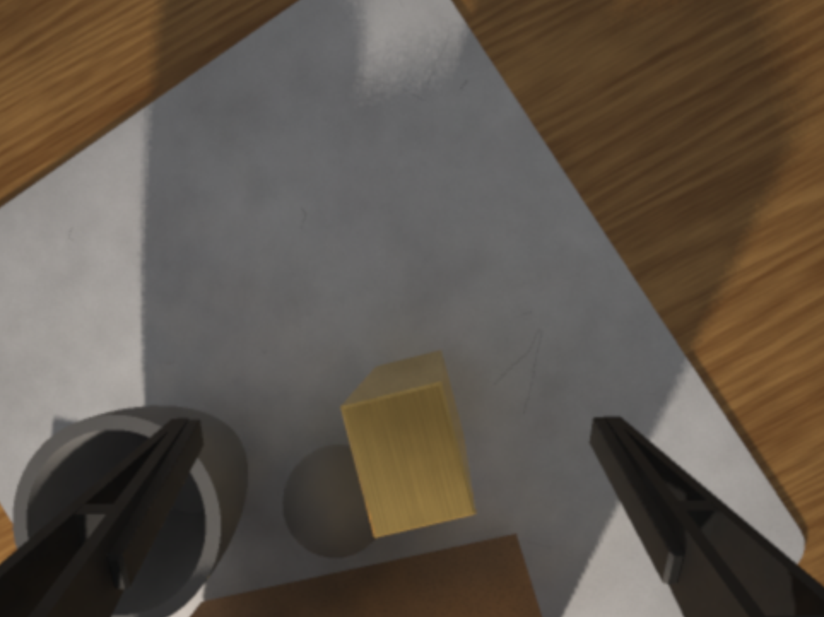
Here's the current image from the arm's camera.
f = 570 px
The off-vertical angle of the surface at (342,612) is 0 deg.
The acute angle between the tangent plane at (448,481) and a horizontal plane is 0 deg.
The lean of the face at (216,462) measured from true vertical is 4 deg.
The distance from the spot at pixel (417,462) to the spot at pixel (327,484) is 65 mm.
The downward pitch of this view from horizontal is 87 deg.
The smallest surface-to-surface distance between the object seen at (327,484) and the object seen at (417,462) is 5 mm.
